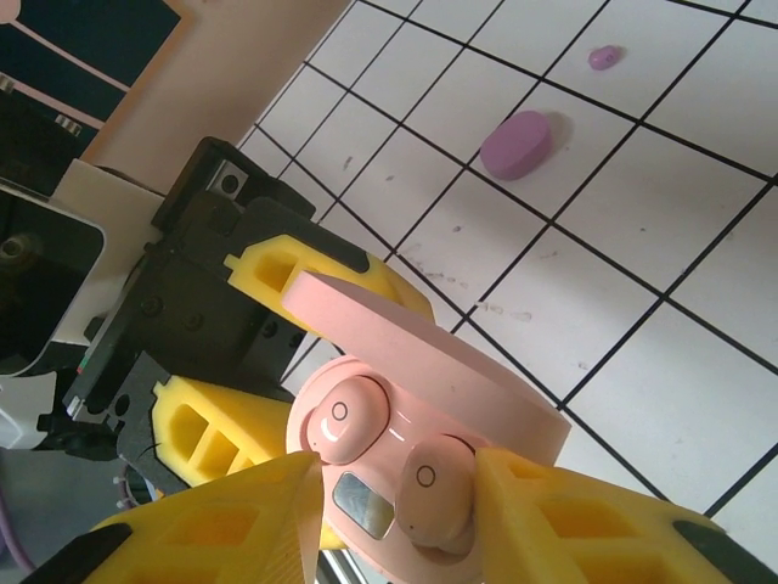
**Question:** If only the right half of the picture were blacked out, would the lilac pebble-shaped case seen at [517, 142] be mostly blacked out too?
**Answer:** yes

**Question:** The lilac pebble-shaped case seen at [517, 142] gets reached by a sideways scan starting at the image centre if the scan goes which way, left or right?
**Answer:** right

